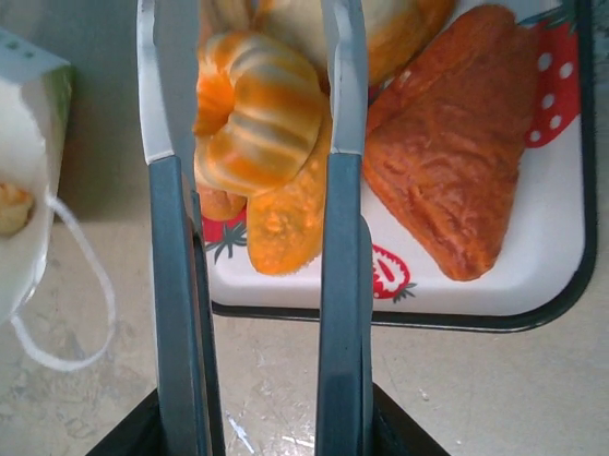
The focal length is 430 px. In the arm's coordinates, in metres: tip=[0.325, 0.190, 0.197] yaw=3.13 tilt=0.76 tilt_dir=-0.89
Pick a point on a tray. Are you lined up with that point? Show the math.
Tray: pixel (565, 251)
Where the gripper would land if lowered straight down: (266, 405)
Gap right in the image: about 0.066 m
Gap up in the image: about 0.044 m
Image right, in the arm's axes = (cos(yaw), sin(yaw)) = (cos(3.13), sin(3.13)) = (-1.000, 0.012)
Image up, in the arm's axes = (-sin(yaw), cos(yaw)) = (-0.012, -1.000)
Move = gap right * image right + gap up * image up = 0.066 * (-1.000, 0.012) + 0.044 * (-0.012, -1.000) = (-0.067, -0.043) m
Goal = tip + move = (0.325, 0.190) + (-0.067, -0.043) = (0.258, 0.147) m
Length of the move = sqrt((-0.067)^2 + (-0.043)^2) = 0.080 m
Lined up (within 0.02 m)? 0.080 >= 0.02, so no
